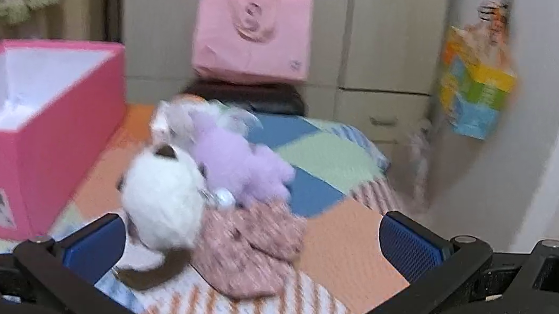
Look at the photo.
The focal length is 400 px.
### Horizontal centring check: should the white plush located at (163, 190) move left or right, with the camera held still?
Right.

### From this view, does the white plush appear narrower than 1 inch? (yes/no)
No.

### So if the white plush located at (163, 190) were to go to where the purple plush toy located at (236, 166) is, what's that move in the camera's left/right, up/down and forward/back?
2.1 inches right, 0.5 inches up, 2.9 inches forward.

